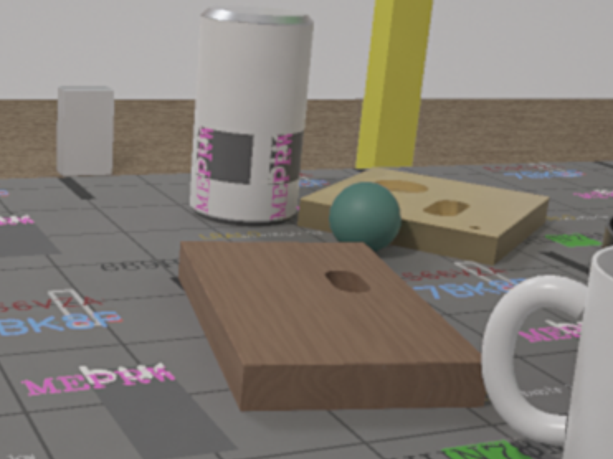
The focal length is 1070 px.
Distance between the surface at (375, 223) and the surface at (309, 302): 0.136 m
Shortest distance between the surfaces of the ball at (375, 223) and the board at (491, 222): 0.005 m
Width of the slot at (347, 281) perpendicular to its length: 0.017 m
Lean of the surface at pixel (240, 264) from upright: 90 degrees
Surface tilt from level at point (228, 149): 90 degrees
